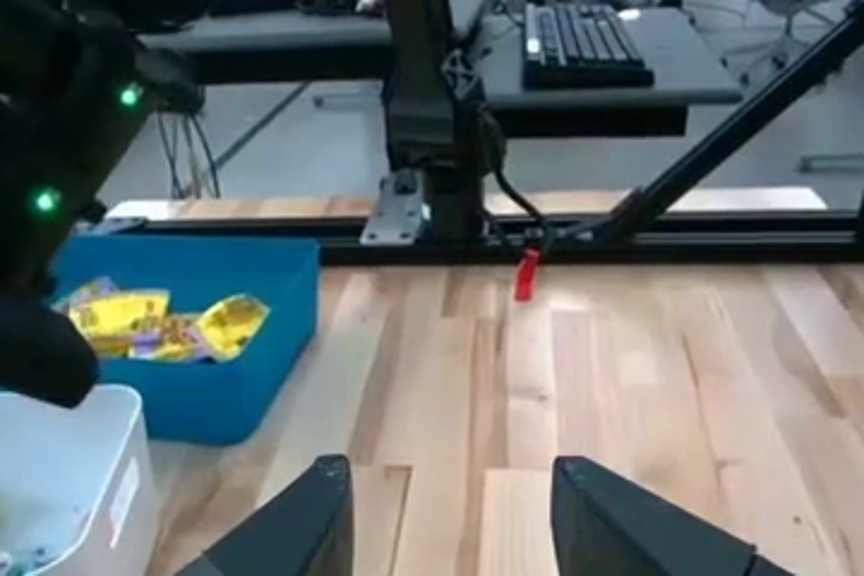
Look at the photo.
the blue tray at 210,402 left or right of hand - left
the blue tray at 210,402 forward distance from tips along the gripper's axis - 13.6 inches
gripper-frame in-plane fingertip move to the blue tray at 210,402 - left by 4.7 inches; down by 5.4 inches
